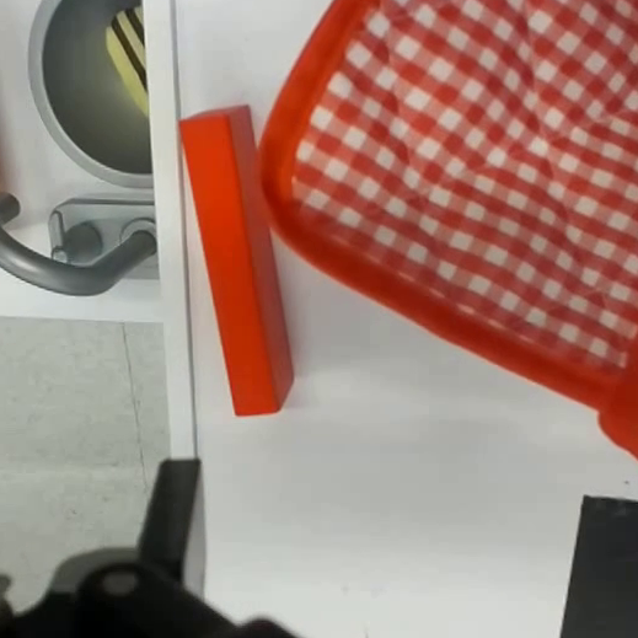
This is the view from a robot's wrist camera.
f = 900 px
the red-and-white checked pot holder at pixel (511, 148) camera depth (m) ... 0.21
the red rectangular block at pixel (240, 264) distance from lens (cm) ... 26
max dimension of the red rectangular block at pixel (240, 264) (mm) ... 89
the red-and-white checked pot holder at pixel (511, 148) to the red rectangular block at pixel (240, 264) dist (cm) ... 9
